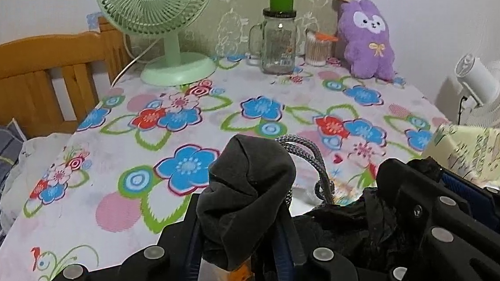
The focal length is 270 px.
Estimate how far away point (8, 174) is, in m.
0.57
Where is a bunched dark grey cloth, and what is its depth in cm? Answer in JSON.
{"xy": [246, 198], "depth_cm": 10.1}
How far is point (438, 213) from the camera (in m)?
0.07
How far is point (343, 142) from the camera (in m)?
0.37
